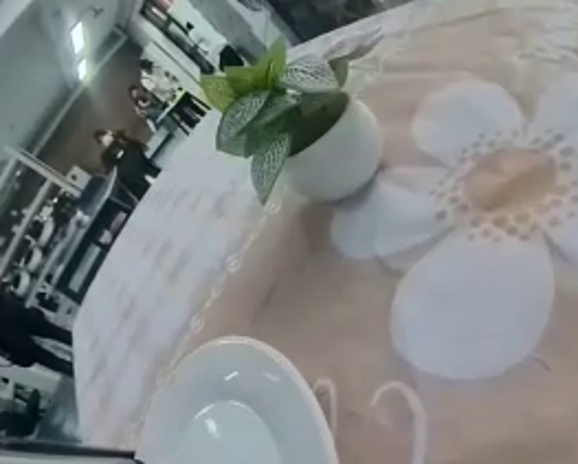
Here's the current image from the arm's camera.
Estimate the camera's range to the small potted plant @ 304,124.
0.157 meters
Estimate the camera's range to the plate @ 227,445.
0.126 meters
Estimate the camera's range to the spot at pixel 45,119.
4.479 meters
Estimate the camera's range to the spot at pixel 532,148.
0.126 meters
Estimate the camera's range to the spot at pixel 502,366.
0.085 meters
Estimate the camera's range to the spot at pixel 429,447.
0.084 meters
